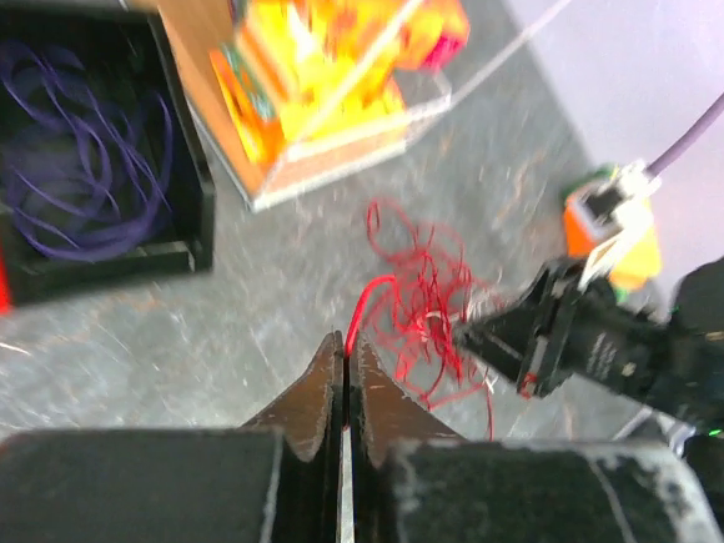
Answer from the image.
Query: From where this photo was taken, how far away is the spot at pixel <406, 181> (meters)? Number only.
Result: 0.505
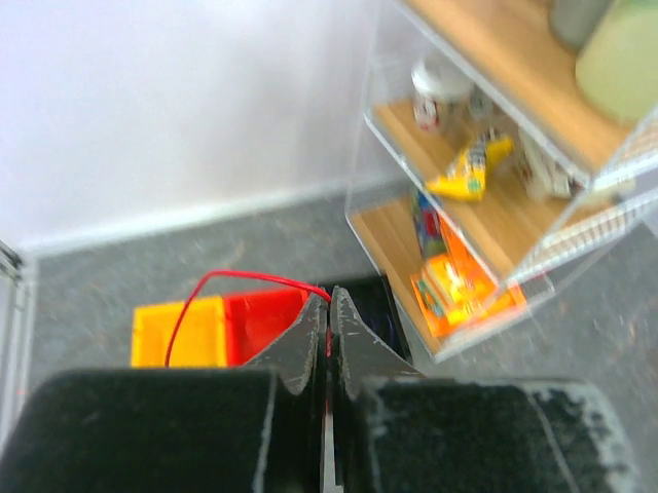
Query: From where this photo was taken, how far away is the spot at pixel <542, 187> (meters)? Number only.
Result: 0.442
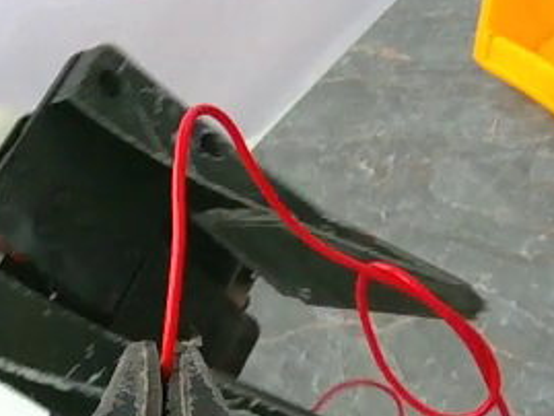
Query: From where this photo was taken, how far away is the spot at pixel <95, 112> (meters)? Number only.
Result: 0.210
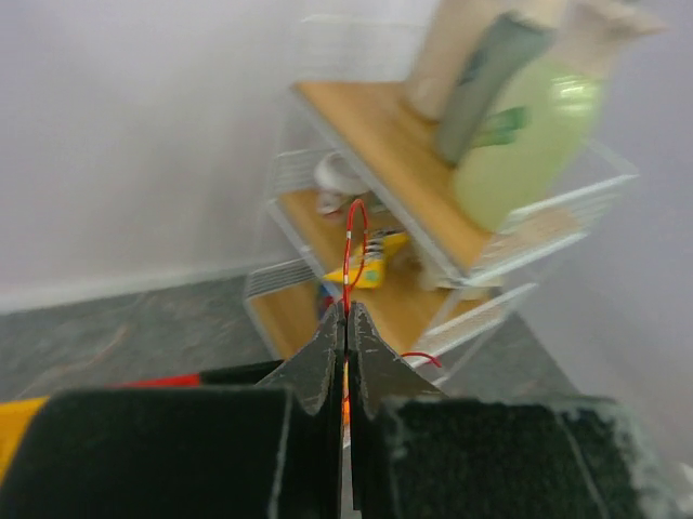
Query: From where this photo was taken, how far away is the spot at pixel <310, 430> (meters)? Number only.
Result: 0.043
